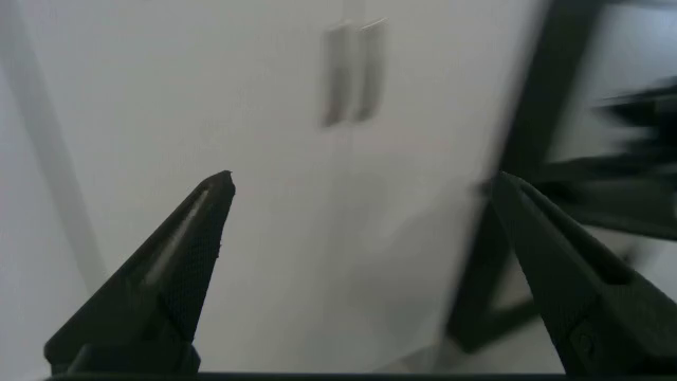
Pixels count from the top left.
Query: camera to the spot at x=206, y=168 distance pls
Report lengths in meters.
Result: 0.376 meters from the camera.
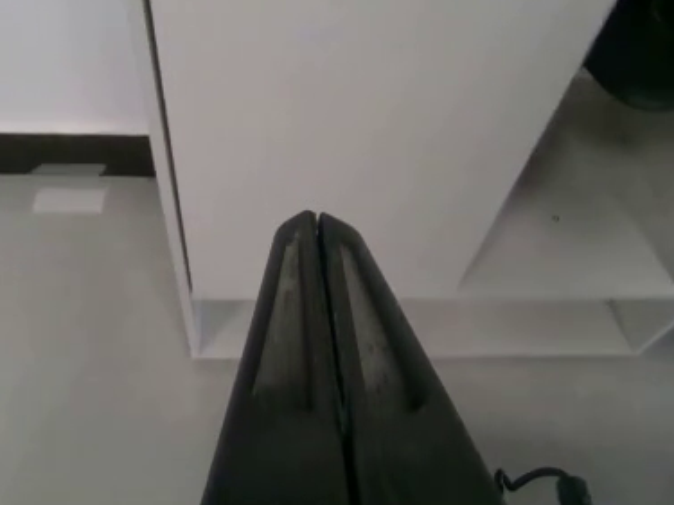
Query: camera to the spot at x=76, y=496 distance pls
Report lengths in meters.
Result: 0.424 meters from the camera.
